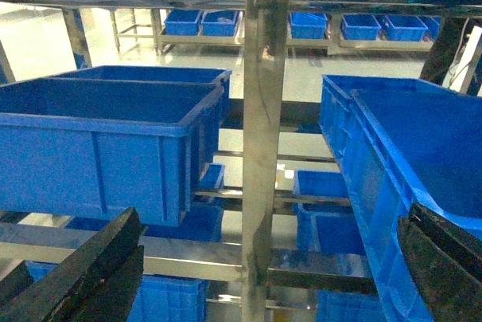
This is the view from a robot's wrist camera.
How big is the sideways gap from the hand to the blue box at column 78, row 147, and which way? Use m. left 0.252 metres
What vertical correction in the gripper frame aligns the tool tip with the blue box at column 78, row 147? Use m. down 0.179 metres
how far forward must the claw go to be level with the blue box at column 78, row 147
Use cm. 32.4 centimetres
